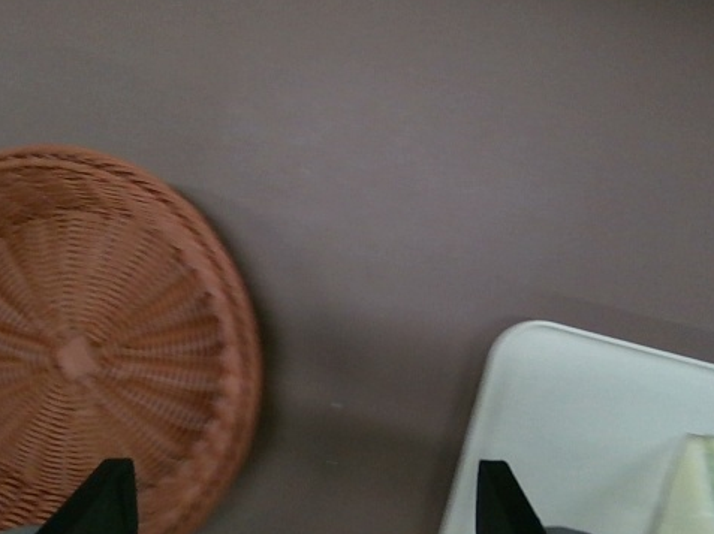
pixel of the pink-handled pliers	no pink-handled pliers visible
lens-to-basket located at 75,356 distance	41.8 centimeters
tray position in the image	577,440
